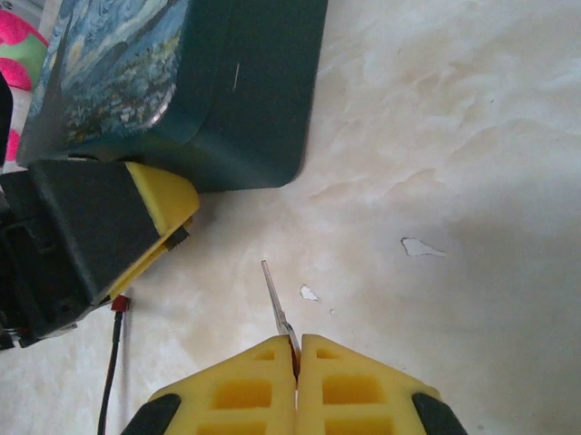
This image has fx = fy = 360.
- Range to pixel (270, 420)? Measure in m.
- 0.057 meters
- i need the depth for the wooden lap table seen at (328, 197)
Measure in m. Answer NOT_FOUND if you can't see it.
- NOT_FOUND
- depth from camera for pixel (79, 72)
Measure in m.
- 0.181 meters
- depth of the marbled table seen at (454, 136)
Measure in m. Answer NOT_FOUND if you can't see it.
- 0.134 meters
